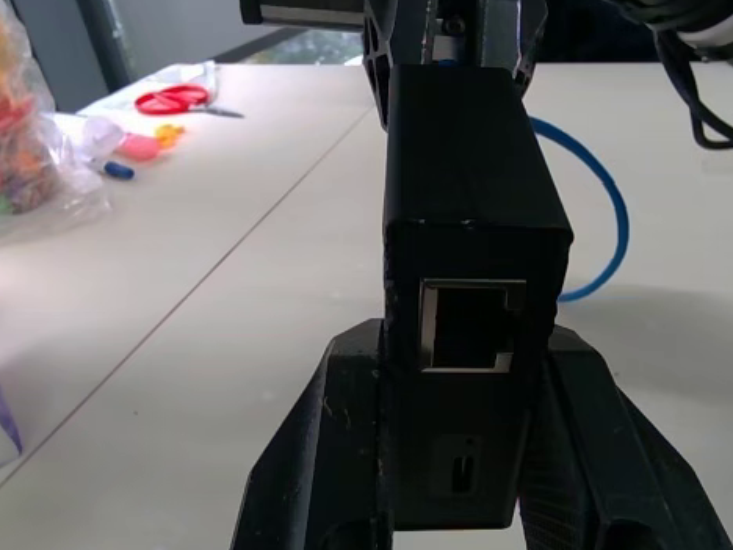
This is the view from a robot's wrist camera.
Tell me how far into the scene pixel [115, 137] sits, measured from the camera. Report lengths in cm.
I'd estimate 59.7 centimetres.
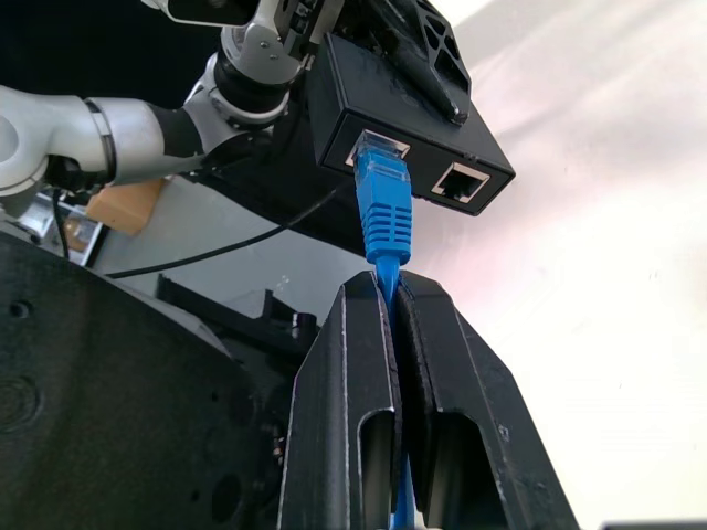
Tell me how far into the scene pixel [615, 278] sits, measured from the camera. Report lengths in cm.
I'd estimate 21.4 centimetres.
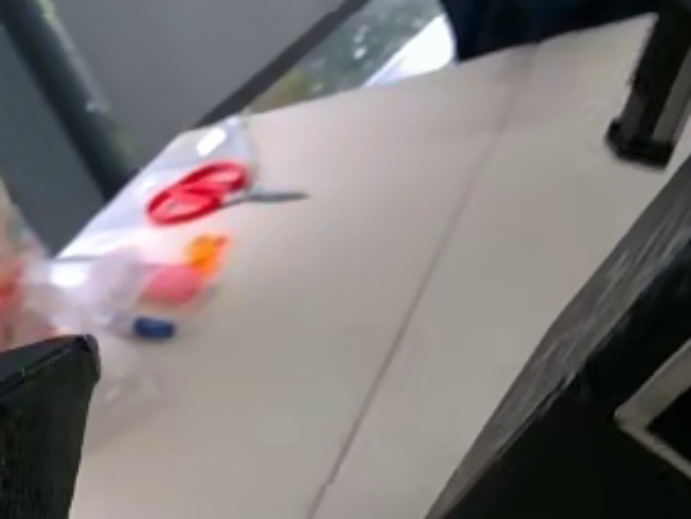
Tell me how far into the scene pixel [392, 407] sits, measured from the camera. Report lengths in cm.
I'd estimate 45.3 centimetres.
